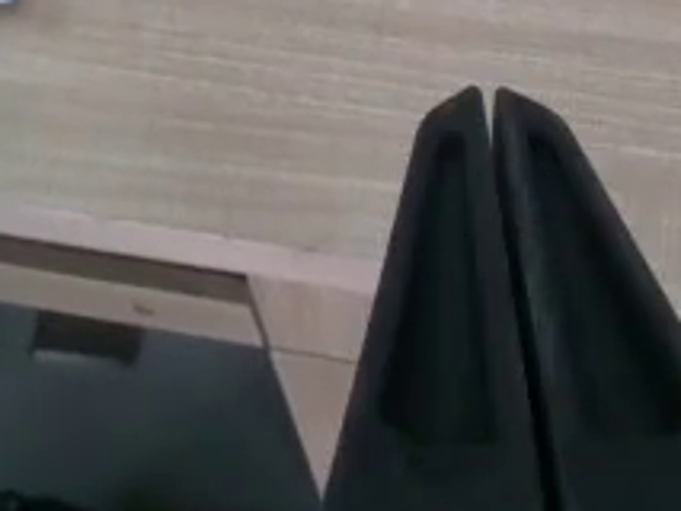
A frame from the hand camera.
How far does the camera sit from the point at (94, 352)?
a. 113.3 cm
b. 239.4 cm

a

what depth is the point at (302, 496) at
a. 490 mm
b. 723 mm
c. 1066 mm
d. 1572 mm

c

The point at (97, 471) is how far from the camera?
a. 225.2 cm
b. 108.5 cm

b

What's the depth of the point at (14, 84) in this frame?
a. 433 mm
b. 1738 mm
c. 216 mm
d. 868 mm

a

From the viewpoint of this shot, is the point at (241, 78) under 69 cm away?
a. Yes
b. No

a

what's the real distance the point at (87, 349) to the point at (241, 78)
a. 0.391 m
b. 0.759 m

b

